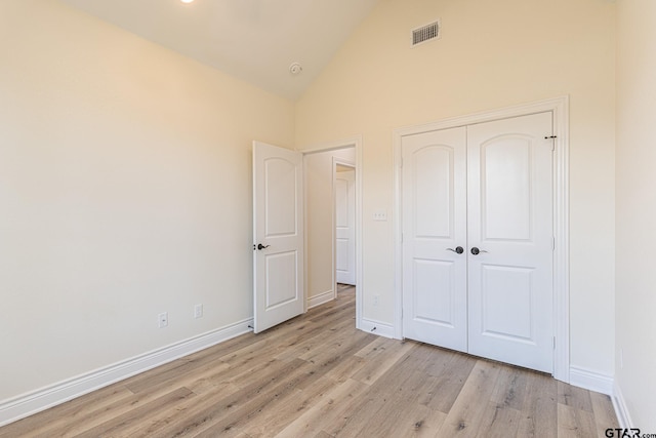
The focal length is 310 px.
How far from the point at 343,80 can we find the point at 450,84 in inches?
48.3

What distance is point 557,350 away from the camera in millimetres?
2352

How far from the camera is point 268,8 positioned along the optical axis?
2818 mm

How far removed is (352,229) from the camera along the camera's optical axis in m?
5.67

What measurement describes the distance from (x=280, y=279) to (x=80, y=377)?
1895 millimetres

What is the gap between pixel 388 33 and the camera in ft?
10.5

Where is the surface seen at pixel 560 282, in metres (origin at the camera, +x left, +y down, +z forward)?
(-1.76, 0.48, 2.33)

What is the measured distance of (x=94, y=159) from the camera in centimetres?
229

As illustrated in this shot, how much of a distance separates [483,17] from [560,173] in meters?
1.50

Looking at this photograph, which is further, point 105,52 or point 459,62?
point 459,62

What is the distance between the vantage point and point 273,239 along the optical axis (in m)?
3.49

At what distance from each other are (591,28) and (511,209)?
4.55ft

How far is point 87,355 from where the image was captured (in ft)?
7.41

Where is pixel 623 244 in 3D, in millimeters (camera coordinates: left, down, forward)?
(-1809, 157, 1878)

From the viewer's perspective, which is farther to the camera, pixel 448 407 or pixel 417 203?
pixel 417 203

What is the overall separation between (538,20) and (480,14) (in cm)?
47

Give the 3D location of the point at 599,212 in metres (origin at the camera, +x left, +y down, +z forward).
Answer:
(-1.92, -0.04, 2.18)

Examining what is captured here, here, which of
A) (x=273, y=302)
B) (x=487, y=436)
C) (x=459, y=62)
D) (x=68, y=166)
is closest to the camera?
(x=487, y=436)

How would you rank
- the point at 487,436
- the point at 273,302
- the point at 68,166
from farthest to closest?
the point at 273,302, the point at 68,166, the point at 487,436

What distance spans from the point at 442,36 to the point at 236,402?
3513 millimetres

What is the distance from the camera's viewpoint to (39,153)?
2043 mm

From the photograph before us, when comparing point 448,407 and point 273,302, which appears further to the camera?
point 273,302

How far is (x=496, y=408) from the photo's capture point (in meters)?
2.02
